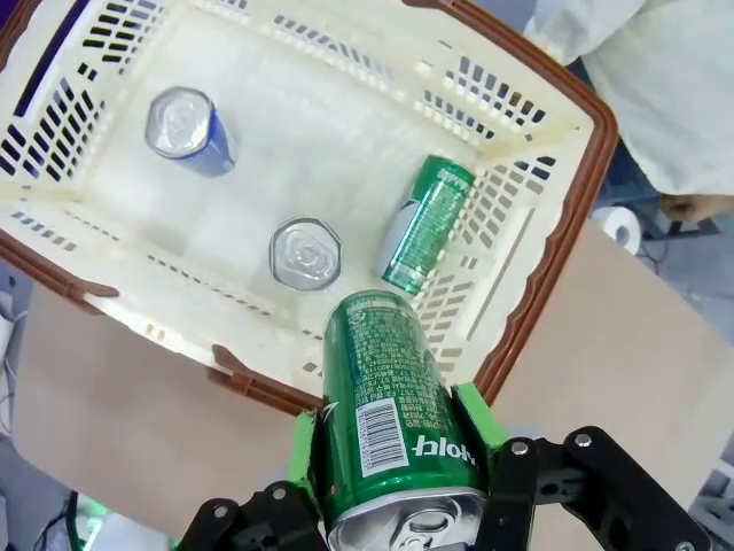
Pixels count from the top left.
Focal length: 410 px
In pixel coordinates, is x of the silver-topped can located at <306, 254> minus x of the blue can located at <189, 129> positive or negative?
Positive.
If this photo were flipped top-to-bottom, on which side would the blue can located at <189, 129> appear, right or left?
Left.
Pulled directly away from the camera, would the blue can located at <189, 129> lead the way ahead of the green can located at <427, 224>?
No.
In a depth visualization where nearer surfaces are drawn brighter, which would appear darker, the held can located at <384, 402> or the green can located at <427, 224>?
The green can.
